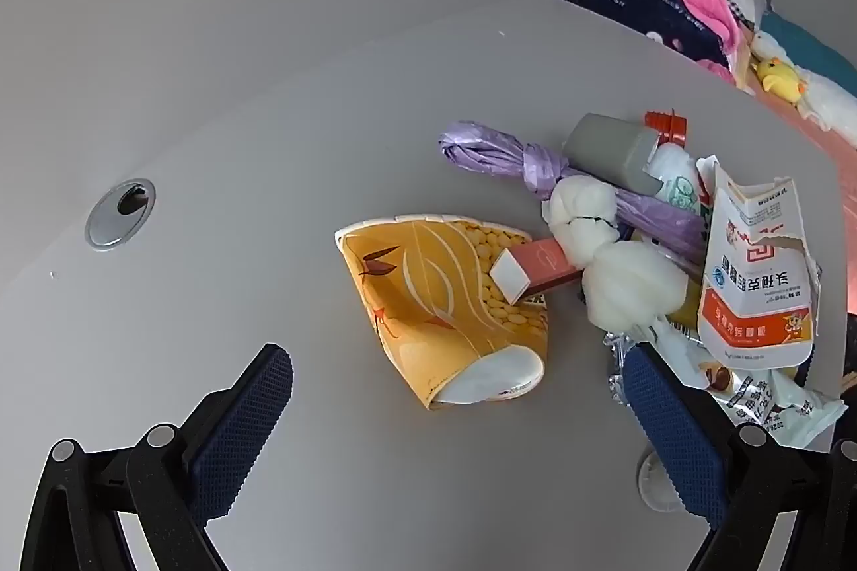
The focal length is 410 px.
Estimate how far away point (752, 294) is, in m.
0.16
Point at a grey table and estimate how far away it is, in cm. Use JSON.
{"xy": [273, 194], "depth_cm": 22.9}
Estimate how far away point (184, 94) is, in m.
0.24
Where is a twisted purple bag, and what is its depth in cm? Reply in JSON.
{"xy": [505, 154], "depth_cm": 19.2}
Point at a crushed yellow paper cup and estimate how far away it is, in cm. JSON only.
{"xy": [452, 306], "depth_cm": 16.0}
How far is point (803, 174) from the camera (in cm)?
31.4
